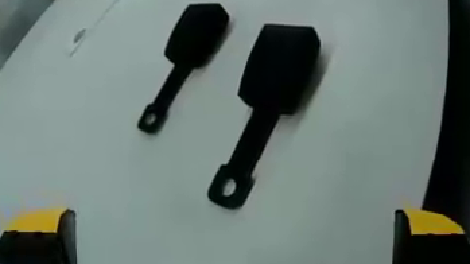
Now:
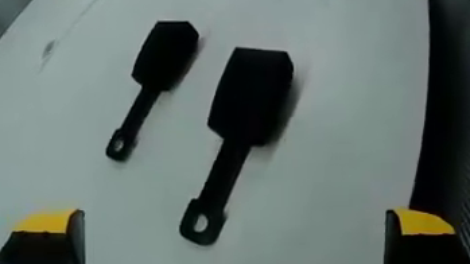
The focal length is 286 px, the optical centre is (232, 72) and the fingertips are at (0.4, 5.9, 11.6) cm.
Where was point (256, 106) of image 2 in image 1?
[285, 75]
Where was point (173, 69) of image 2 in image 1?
[204, 47]
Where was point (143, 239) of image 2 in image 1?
[170, 206]
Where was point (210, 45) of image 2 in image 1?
[240, 24]
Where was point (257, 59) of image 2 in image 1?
[286, 35]
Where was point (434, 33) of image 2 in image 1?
[453, 13]
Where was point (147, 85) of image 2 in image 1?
[179, 63]
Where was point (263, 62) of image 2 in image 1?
[291, 37]
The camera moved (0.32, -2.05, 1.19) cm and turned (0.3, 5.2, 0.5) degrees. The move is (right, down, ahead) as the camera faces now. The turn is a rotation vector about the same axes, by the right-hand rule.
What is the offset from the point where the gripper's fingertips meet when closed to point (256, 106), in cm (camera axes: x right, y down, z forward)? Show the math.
Match in image 1: (285, 75)
Lens distortion: small
With the camera's turn undone = (285, 75) rotated by (-0.3, -5.2, -0.5) degrees = (259, 76)
Parallax in y = 76 - 106 = -30 px
Pixels from centre = 76 - 72 = 4 px
Depth = (focal length × move down - pixels from centre × move ahead) / parallax = (286 × (-2.05) - 4 × 1.19) / (-30) = (-586.3 - 4.76) / (-30) = -591.06 / (-30) = 19.7 cm
Right of the camera = (x - centre x) × depth / focal length = (256 - 232) × 19.7 / 286 = 1.7 cm
Down from the camera = (y - centre y) × depth / focal length = (106 - 72) × 19.7 / 286 = 2.3 cm
Offset = (right, down, depth) - fingertips = (1.7, 2.3, 19.7) - (0.4, 5.9, 11.6) = (1.3, -3.6, 8.1) cm
Would closing now pinch that exact spot? no
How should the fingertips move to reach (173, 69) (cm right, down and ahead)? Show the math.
Match in image 1: (204, 47)
Lens distortion: small
With the camera's turn undone = (204, 47) rotated by (-0.3, -5.2, -0.5) degrees = (177, 49)
Parallax in y = 49 - 69 = -20 px
Pixels from centre = 49 - 72 = -23 px
Depth = (focal length × move down - pixels from centre × move ahead) / parallax = (286 × (-2.05) - (-23) × 1.19) / (-20) = (-586.3 - (-27.37)) / (-20) = -558.93 / (-20) = 27.9 cm
Right of the camera = (x - centre x) × depth / focal length = (173 - 232) × 27.9 / 286 = -5.8 cm
Down from the camera = (y - centre y) × depth / focal length = (69 - 72) × 27.9 / 286 = -0.3 cm
Offset = (right, down, depth) - fingertips = (-5.8, -0.3, 27.9) - (0.4, 5.9, 11.6) = (-6.2, -6.2, 16.3) cm
Would closing now pinch that exact spot? no
